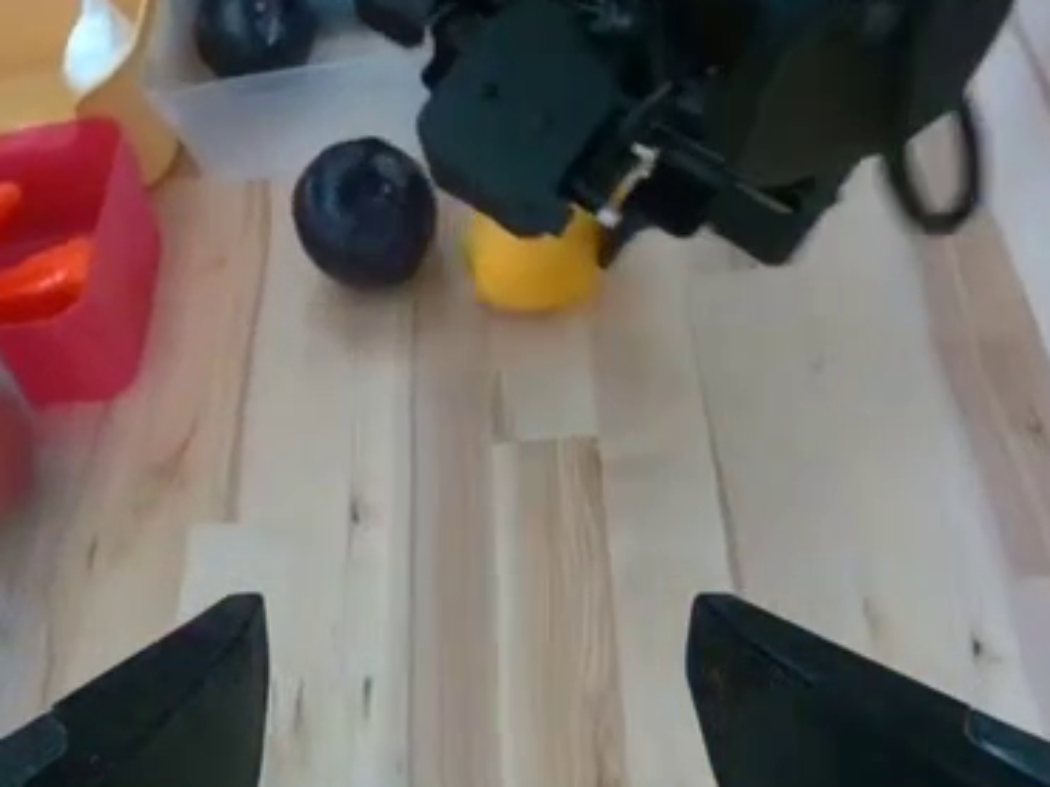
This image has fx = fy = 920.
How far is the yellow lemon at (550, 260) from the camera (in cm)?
39.1
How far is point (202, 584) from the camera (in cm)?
38.4
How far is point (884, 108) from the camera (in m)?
0.22
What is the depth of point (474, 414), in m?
0.40
